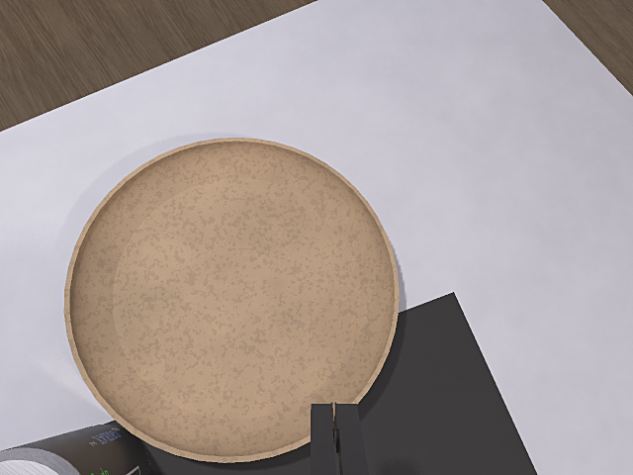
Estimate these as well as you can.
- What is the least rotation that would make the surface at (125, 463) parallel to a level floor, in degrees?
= 90
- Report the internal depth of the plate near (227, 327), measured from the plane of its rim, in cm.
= 2.5
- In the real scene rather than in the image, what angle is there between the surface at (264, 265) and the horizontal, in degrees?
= 0
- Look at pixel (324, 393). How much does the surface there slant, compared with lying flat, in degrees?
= 36
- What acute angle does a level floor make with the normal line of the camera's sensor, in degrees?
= 69
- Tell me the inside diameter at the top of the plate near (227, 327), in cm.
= 22.7
